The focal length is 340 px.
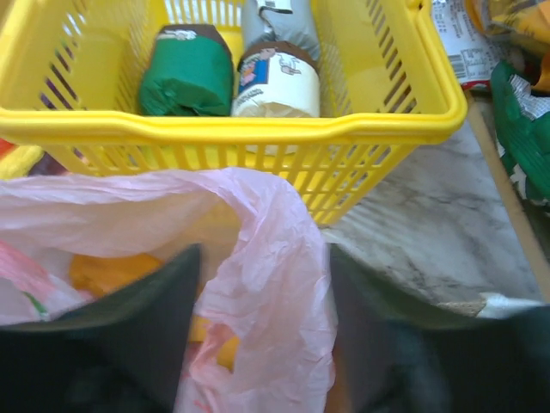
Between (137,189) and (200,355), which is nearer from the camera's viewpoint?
(137,189)

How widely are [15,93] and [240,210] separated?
17.1 cm

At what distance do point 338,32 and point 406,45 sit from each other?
0.184 metres

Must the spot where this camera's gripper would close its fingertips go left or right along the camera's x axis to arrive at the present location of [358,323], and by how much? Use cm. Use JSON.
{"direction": "right", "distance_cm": 2.7}

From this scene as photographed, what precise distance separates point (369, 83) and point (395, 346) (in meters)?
0.348

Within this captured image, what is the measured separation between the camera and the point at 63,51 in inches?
10.66

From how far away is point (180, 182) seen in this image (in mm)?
194

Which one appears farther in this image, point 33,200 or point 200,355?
point 200,355

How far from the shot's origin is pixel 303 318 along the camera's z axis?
166 millimetres

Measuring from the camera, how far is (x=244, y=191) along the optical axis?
0.573ft

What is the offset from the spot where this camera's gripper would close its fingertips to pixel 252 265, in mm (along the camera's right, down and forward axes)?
(-7, 9, 20)

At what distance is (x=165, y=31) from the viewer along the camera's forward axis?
1.421 feet

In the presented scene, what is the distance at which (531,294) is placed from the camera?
43.4 centimetres

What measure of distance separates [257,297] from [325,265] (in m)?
0.038

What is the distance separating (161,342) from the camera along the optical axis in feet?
0.304

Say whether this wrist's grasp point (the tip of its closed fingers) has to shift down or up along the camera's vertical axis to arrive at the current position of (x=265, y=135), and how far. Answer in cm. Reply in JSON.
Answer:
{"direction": "up", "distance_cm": 6.4}

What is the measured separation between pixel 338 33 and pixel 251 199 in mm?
369

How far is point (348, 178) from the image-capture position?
32.5 cm

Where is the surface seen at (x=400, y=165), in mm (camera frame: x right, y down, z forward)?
(186, -64, 507)

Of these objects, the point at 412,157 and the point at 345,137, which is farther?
the point at 412,157

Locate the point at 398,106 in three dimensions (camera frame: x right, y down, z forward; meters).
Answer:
(0.112, -0.095, 0.312)

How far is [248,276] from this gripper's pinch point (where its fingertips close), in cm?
2.6

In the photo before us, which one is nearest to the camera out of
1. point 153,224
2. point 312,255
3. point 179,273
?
point 179,273

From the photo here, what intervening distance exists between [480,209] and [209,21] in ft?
1.742

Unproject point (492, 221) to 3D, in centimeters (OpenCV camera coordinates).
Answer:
(30.9, 1.9, 48.0)

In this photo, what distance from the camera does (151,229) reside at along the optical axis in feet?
0.802

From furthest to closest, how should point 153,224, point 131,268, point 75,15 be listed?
point 131,268, point 75,15, point 153,224
